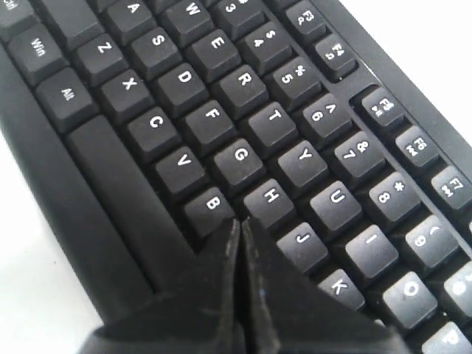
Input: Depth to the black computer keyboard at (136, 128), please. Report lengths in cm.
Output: 13.6
